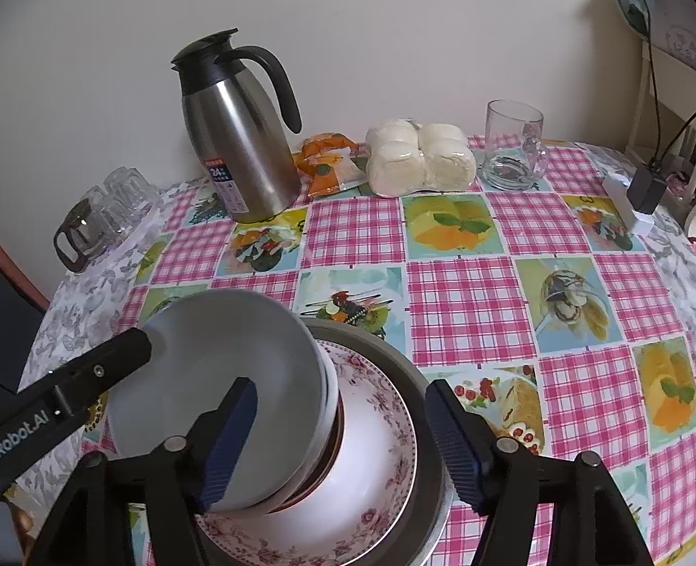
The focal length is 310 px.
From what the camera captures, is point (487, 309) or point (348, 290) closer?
point (487, 309)

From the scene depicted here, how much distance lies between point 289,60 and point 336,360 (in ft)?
1.62

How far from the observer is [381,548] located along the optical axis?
137 millimetres

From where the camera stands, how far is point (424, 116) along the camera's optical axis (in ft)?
1.65

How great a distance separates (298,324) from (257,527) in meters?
0.17

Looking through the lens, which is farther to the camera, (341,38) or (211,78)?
(341,38)

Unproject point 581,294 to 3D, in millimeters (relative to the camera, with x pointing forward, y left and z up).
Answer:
(275, -261, -8)

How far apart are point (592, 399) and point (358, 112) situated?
553 mm

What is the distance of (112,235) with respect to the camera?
47.7 centimetres

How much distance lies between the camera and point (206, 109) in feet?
1.02

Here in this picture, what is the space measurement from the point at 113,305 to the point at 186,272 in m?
0.16

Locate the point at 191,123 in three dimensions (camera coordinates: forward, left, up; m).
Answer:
(0.327, 0.200, 0.210)

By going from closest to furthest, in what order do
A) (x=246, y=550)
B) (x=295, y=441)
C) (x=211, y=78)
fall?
(x=295, y=441)
(x=246, y=550)
(x=211, y=78)

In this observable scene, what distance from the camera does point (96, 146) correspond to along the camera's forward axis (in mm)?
503

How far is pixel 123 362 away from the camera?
0.11 meters

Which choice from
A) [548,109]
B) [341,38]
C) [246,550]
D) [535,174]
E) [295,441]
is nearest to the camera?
[295,441]

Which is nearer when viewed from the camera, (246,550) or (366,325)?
(246,550)

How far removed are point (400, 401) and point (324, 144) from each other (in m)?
0.42

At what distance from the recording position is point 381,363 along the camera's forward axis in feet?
0.71

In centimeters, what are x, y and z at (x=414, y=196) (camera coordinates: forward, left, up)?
(40.9, -9.1, 11.9)

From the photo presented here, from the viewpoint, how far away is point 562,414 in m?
0.21

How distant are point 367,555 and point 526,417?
17.4 cm

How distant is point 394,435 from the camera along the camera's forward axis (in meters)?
0.20
